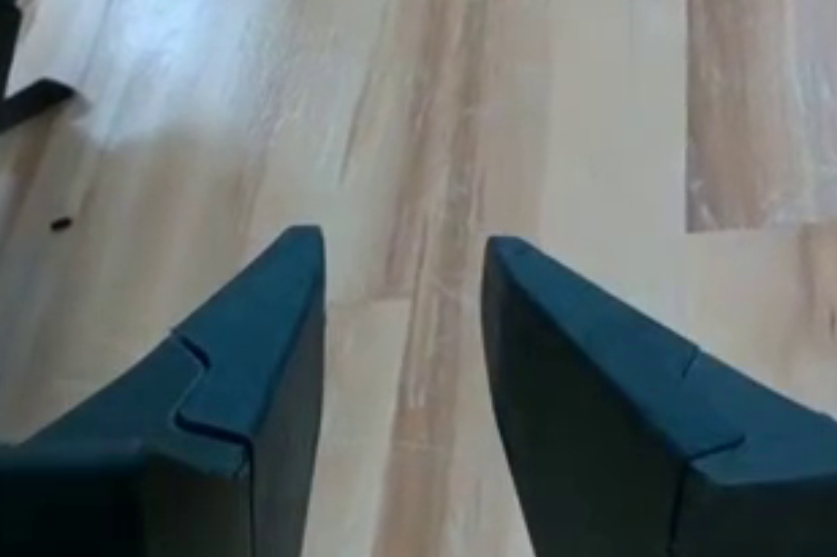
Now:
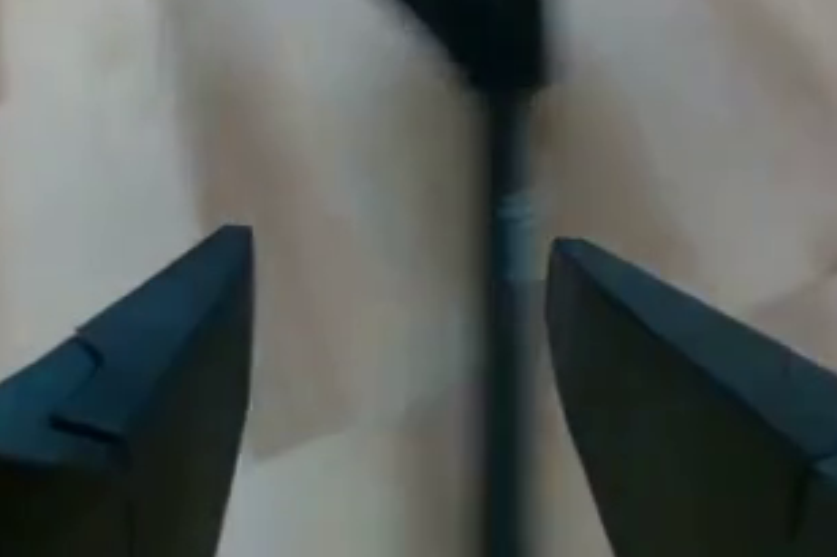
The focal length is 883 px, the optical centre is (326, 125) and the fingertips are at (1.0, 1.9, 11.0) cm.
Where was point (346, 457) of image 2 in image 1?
[757, 247]
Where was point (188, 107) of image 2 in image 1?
out of view
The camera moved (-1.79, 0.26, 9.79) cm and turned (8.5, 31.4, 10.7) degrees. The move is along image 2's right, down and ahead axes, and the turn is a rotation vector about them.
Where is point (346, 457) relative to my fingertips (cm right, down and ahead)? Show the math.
In image 1: (757, 247)
Lens distortion: small
Corrected for the turn = (757, 247) rotated by (-8.5, -31.4, -10.7) degrees = (274, 333)
Disparity in y = 333 - 457 = -124 px
Pixels from centre = 333 - 125 = 208 px
Depth = (focal length * move down - pixels from centre * move ahead) / disparity = (883 * 0.26 - 208 * 9.79) / (-124) = (229.58 - 2036.32) / (-124) = -1806.74 / (-124) = 14.6 cm
Right of the camera = (x - centre x) * depth / focal length = (346 - 326) * 14.6 / 883 = 0.3 cm
Down from the camera = (y - centre y) * depth / focal length = (457 - 125) * 14.6 / 883 = 5.5 cm
Offset = (right, down, depth) - fingertips = (0.3, 5.5, 14.6) - (1.0, 1.9, 11.0) = (-0.7, 3.6, 3.6) cm
Between the fingers? no
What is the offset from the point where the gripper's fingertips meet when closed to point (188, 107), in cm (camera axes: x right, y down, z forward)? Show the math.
In image 1: out of view, so can't triangulate
Depth by eye ~ 20.8 cm
Right of the camera = (x - centre x) * depth / focal length = (188 - 326) * 20.8 / 883 = -3.3 cm
Down from the camera = (y - centre y) * depth / focal length = (107 - 125) * 20.8 / 883 = -0.4 cm
Offset = (right, down, depth) - fingertips = (-3.3, -0.4, 20.8) - (1.0, 1.9, 11.0) = (-4.3, -2.3, 9.8) cm
Between the fingers? no
